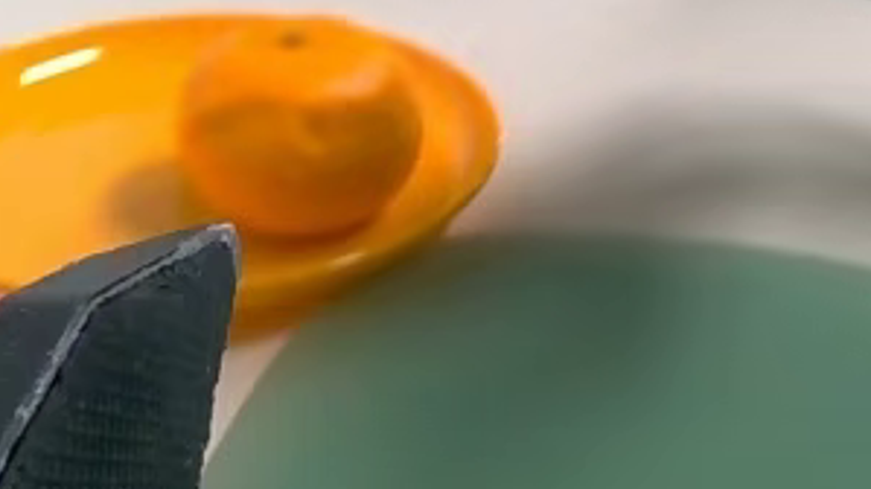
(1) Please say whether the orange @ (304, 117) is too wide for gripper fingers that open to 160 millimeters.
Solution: no
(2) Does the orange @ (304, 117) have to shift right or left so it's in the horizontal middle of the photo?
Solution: right
